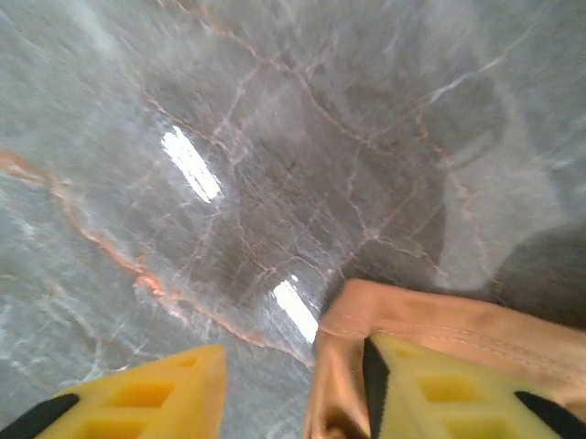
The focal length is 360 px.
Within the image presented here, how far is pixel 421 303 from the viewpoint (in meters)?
0.093

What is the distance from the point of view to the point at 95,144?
9.2 cm

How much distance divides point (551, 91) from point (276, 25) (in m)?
0.059

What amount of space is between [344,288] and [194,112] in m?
0.060

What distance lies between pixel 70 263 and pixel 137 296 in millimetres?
23

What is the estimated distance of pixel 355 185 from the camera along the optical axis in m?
0.087

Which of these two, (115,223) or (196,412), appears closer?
(196,412)

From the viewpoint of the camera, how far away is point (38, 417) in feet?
0.189

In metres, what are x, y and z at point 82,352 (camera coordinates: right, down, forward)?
(-0.072, 0.046, 0.125)

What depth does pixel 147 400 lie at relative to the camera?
0.070m

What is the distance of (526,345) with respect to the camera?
89 mm

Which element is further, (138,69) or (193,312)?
(193,312)

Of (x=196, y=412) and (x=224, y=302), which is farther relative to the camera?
(x=224, y=302)

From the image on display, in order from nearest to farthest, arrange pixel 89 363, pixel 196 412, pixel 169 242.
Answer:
pixel 196 412
pixel 169 242
pixel 89 363

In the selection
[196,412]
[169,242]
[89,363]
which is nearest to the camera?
[196,412]

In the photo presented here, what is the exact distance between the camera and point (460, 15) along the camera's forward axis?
70mm

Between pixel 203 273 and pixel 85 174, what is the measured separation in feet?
0.137

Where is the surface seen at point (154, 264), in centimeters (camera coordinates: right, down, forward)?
(-3.9, 1.3, 10.5)

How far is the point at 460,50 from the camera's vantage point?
0.238ft

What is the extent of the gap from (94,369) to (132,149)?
0.085 m

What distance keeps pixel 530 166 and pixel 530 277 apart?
0.029m

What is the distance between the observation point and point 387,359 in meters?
0.073

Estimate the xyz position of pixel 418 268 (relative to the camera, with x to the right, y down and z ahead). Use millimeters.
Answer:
(34, 12, 93)
